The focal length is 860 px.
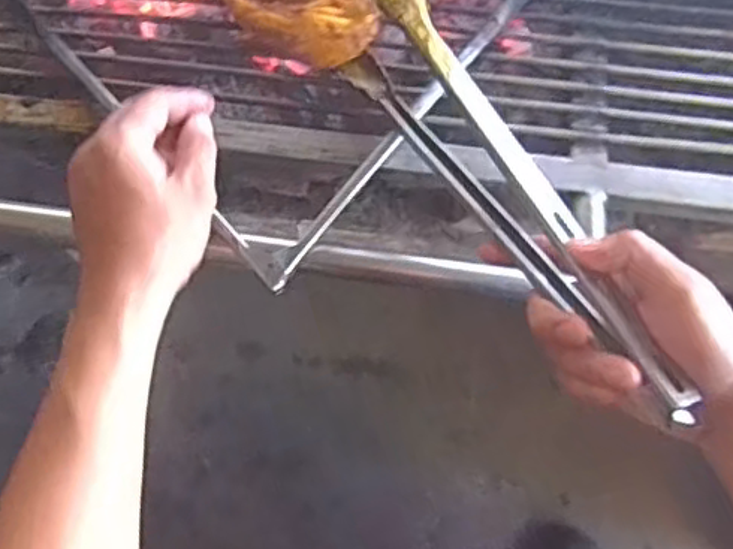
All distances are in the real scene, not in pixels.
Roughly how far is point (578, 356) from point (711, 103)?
274mm

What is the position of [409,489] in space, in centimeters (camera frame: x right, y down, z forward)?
(5.8, 34.9, 147.0)

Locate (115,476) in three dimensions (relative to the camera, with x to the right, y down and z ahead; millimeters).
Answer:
(-123, 98, 411)

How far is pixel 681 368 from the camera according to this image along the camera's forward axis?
1.601 ft

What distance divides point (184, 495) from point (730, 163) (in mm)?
1005

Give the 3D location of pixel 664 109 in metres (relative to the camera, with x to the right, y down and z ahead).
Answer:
(0.213, -0.123, 0.667)

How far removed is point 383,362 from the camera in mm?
1526

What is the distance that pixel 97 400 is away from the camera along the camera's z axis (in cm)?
40.9

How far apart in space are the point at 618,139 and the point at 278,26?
0.257 metres

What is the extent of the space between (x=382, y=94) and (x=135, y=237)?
24.7cm

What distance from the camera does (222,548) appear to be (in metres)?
1.373

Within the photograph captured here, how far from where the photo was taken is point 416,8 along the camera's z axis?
57.2 centimetres

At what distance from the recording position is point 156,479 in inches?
53.55

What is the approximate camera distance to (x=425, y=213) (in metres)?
0.832

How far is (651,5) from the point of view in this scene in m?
0.692

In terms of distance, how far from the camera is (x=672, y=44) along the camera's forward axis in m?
0.684
